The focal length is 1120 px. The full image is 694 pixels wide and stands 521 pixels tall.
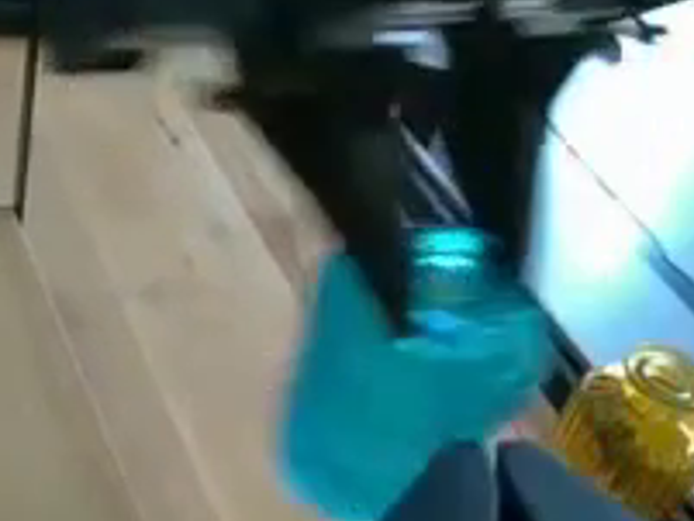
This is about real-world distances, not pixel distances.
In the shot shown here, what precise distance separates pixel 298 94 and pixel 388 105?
2.2cm

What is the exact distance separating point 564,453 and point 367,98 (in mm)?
241

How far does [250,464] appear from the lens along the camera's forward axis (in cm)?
47.5

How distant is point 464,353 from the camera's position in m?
0.295

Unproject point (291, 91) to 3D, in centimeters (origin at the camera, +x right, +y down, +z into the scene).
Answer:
(-1.3, -4.0, 26.6)

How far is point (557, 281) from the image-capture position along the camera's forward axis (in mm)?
2210

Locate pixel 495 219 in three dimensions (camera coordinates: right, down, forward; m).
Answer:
(0.041, -0.011, 0.310)

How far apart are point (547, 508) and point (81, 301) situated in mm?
465

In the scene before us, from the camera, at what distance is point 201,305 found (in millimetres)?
549

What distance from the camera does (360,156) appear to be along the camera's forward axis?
0.899ft

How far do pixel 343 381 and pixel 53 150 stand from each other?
1.196 ft

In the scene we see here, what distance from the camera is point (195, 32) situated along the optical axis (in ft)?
0.792

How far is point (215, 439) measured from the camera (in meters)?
0.480

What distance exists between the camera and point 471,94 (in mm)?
313

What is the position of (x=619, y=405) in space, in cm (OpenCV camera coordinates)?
(10.7, 5.7, 43.4)

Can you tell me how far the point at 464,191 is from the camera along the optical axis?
0.320 m
